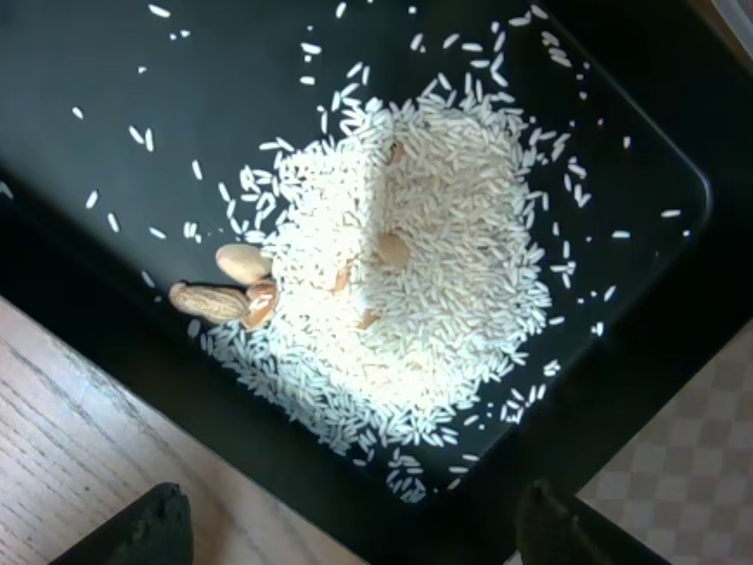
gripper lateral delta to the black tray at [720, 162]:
Right by 128 mm.
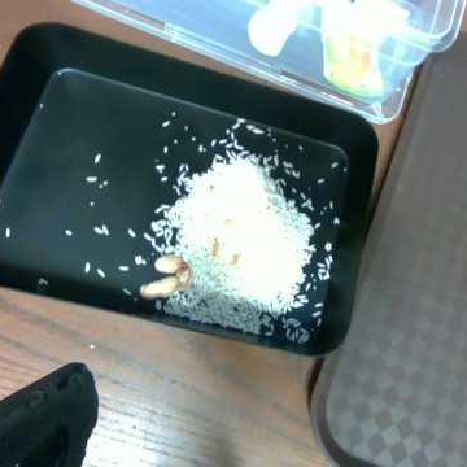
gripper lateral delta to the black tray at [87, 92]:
Left by 159 mm.
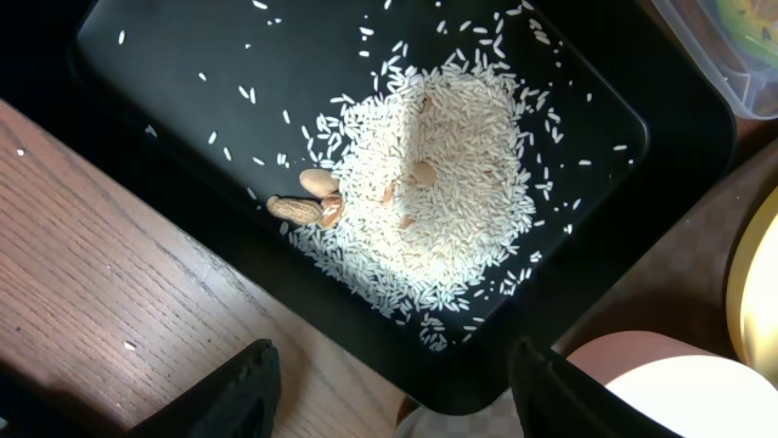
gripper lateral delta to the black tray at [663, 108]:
Right by 129 mm.
